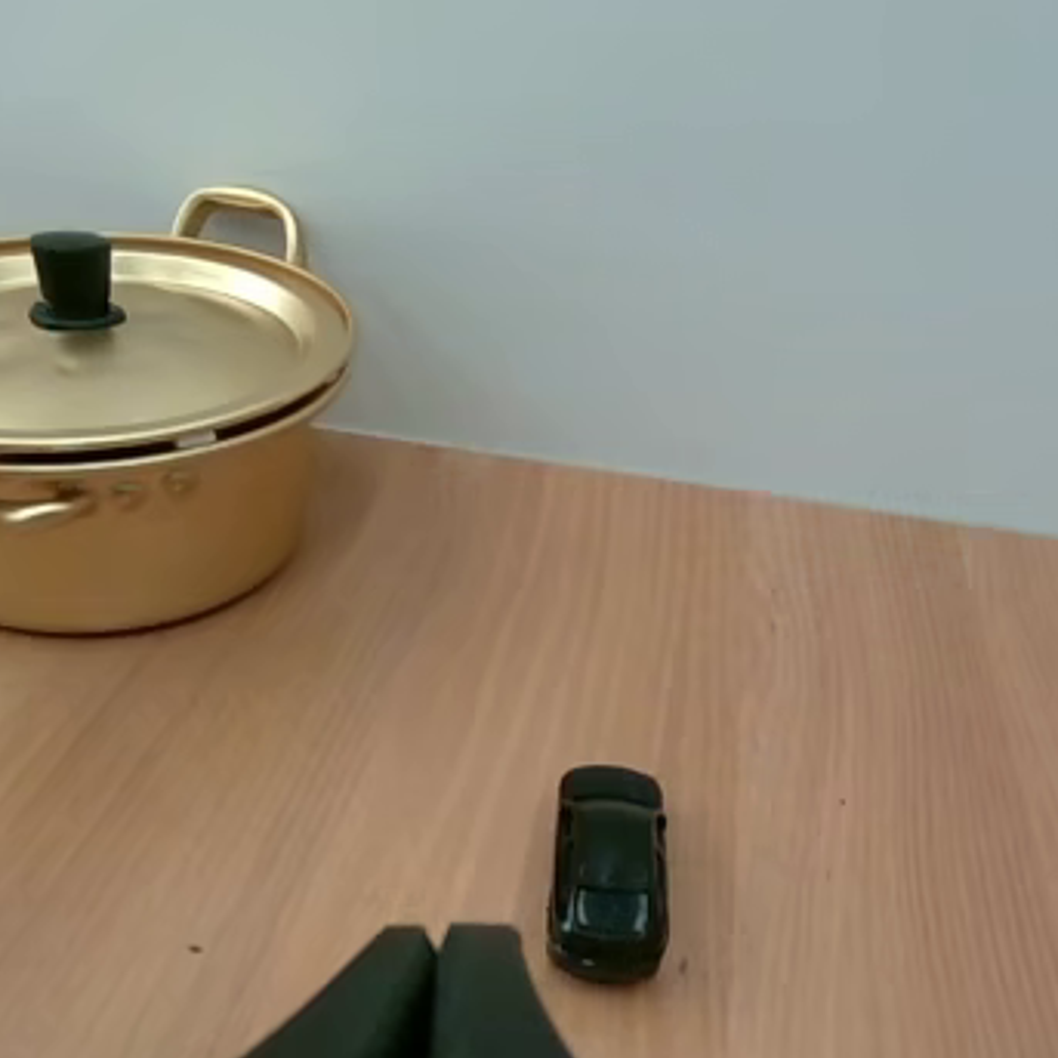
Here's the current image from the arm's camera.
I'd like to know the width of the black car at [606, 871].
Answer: approx. 1.0 inches
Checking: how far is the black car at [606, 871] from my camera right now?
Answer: approx. 10.7 inches
